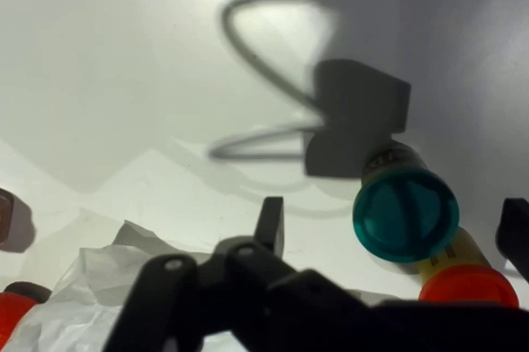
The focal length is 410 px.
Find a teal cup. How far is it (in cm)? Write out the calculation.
Pixel: (405, 214)
Endpoints: (362, 244), (435, 175)
Apparent span = √((435 - 362)² + (244 - 175)²) = 100 px
Actual span ≈ 5.1 cm
Distance = focal length · actual span / apparent span = 410 · 5.1 / 100 = 20.9 cm
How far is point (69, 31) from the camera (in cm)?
22.3
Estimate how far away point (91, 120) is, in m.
0.245
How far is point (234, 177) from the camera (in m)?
0.257
